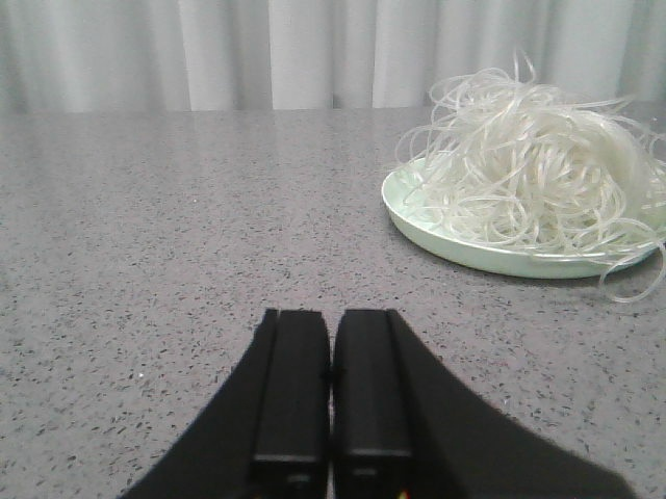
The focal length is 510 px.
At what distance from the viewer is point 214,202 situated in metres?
0.405

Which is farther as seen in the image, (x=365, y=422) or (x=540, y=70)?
(x=540, y=70)

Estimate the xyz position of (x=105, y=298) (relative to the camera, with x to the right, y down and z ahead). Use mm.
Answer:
(-125, 40, 282)

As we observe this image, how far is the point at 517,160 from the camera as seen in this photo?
28.5 centimetres

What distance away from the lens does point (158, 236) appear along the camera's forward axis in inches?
13.84

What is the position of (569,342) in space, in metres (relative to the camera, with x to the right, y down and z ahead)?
(0.109, 0.054, 0.238)

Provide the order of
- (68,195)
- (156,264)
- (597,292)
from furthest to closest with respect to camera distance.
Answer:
(68,195) > (156,264) > (597,292)

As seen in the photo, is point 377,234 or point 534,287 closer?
point 534,287

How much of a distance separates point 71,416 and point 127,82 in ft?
2.021

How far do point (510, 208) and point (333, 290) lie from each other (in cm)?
11.0

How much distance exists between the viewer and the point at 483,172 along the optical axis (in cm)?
30.5

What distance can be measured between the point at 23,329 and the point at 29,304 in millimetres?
24

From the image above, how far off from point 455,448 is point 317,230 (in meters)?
0.290

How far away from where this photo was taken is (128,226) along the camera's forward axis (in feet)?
1.211

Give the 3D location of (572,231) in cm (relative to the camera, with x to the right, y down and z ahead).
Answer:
(12.9, 0.3, 27.6)

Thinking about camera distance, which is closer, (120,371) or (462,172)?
(120,371)

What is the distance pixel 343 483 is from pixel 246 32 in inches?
27.91

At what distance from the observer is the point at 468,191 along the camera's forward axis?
12.33 inches

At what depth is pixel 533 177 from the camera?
283mm

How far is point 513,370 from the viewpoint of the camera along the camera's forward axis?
222 mm

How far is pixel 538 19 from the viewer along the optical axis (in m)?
0.679

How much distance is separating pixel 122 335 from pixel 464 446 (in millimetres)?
224

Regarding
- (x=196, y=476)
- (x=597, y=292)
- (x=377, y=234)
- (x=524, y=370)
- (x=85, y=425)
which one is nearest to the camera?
(x=196, y=476)
